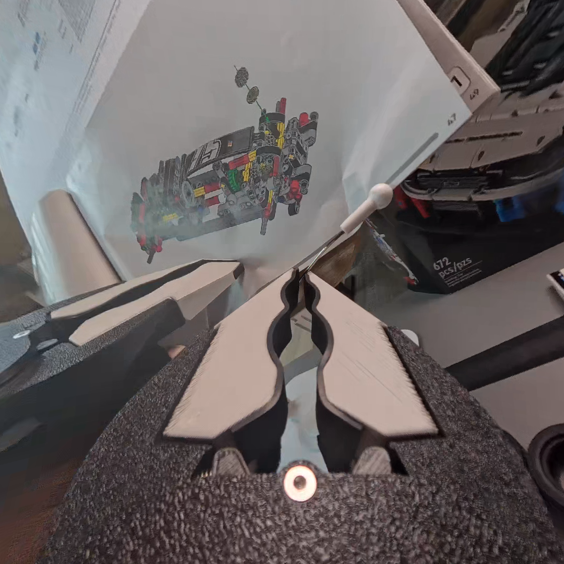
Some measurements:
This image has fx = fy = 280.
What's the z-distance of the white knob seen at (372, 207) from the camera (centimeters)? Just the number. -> 14
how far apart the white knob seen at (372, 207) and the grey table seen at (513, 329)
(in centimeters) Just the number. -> 18
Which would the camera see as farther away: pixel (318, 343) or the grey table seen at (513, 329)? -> grey table seen at (513, 329)
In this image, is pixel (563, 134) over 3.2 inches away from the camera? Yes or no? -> yes
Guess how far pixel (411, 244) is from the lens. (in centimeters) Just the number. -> 28
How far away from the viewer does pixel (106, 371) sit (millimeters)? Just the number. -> 109
